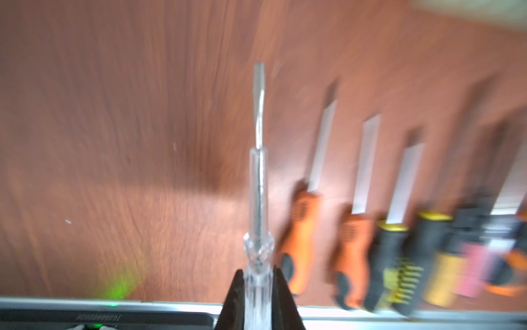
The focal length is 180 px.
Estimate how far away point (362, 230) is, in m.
0.15
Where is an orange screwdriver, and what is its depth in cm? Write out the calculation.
Position in the image: (352, 268)
Endpoints: (348, 309), (364, 123)
Size in pixels = sqrt((364 - 348)**2 + (309 - 123)**2) = 187 px
Actual size ~ 15.9 cm
Distance from the camera = focal length * actual size / size in pixels = 180 * 15.9 / 187 = 15.3 cm
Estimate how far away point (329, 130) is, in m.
0.13
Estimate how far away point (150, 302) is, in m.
0.17
